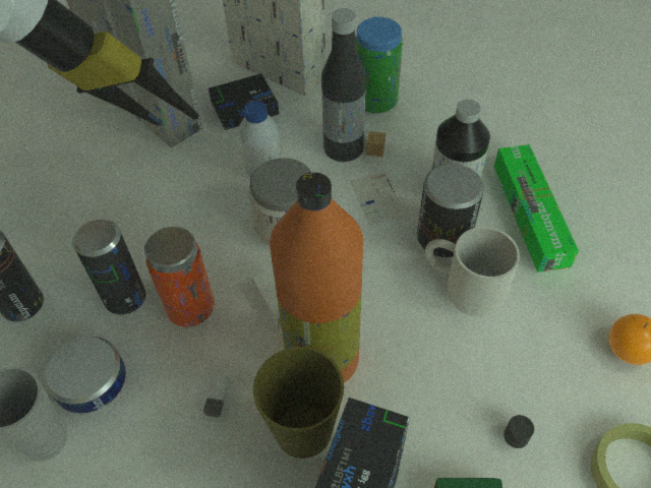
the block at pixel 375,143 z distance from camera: 39.8 inches.
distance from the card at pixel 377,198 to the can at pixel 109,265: 15.0 inches.
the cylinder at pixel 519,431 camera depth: 29.4 inches.
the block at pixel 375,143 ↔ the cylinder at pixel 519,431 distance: 18.1 inches.
